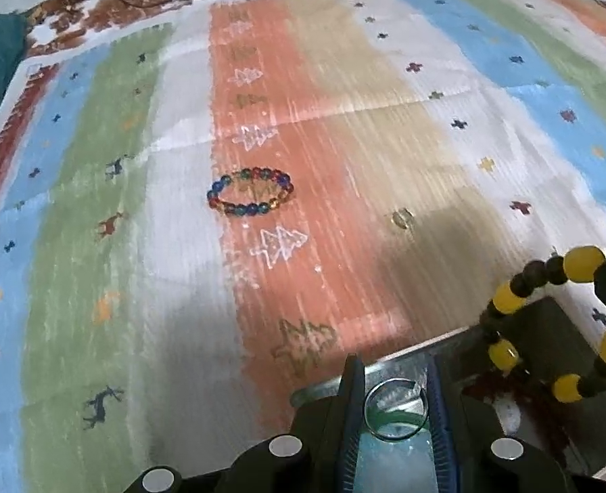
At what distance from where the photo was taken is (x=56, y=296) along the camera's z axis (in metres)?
0.30

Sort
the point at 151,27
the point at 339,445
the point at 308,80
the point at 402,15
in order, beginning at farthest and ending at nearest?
the point at 151,27
the point at 402,15
the point at 308,80
the point at 339,445

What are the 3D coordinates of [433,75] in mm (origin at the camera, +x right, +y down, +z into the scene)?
(140, -198, 431)

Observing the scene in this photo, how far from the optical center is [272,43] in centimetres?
51.8

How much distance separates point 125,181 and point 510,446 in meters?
0.39

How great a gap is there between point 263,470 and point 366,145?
326 mm

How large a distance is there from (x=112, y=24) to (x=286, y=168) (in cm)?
61.6

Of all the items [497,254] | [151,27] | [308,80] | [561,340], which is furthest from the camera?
[151,27]

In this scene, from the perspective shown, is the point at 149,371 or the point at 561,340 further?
the point at 149,371

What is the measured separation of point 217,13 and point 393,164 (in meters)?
0.47

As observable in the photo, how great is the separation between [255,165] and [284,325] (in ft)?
0.53

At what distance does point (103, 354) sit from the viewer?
26.0 cm

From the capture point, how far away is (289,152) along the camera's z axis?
1.209 feet

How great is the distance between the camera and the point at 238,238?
0.31 m

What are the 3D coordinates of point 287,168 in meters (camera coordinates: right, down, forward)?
(-0.015, -0.067, 0.355)

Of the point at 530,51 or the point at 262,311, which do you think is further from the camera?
the point at 530,51

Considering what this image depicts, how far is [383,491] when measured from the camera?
0.18 meters

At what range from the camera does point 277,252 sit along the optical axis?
29.8 centimetres

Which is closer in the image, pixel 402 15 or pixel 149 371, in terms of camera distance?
pixel 149 371

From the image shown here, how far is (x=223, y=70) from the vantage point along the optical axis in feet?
1.59

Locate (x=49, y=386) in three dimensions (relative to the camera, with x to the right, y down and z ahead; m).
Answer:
(-0.191, 0.094, 0.249)

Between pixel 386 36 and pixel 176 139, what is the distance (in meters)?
0.31

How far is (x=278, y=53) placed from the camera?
1.629 ft
